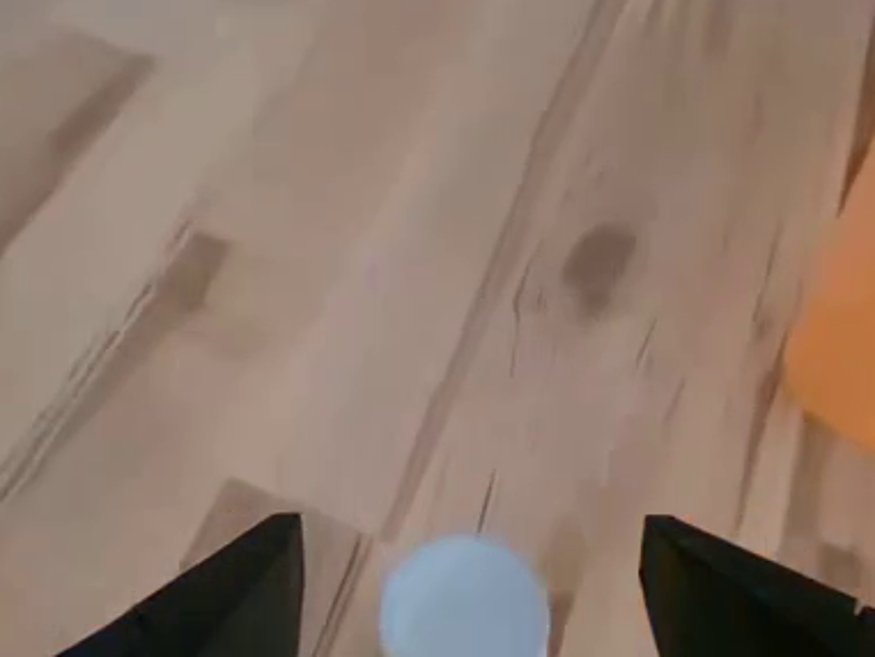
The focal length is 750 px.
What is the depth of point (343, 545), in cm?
17.7
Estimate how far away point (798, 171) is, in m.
0.24
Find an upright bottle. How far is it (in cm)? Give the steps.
Position in the image: (462, 621)
Edges: (377, 623), (550, 623)
Span in the image = 550 - 377 = 173 px
Real span ≈ 2.7 cm
Distance from the camera = focal length × real span / span in the image = 750 × 2.7 / 173 = 11.7 cm
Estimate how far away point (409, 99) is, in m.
0.25
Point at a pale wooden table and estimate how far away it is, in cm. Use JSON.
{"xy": [12, 302], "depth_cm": 20.1}
